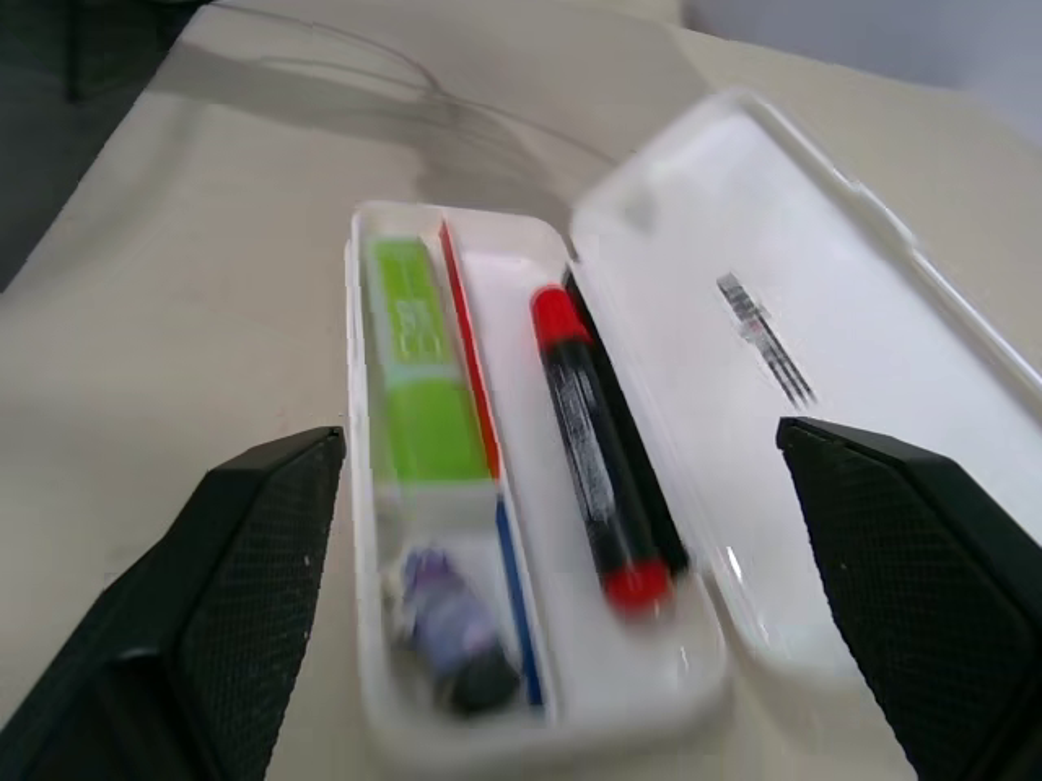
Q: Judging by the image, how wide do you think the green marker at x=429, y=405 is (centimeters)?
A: 2.5 cm.
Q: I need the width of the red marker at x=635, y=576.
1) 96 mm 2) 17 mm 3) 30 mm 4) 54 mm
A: 2
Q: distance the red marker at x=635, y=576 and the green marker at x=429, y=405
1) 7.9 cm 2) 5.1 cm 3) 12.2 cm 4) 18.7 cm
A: 1
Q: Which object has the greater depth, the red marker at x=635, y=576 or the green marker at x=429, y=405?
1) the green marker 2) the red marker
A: 1
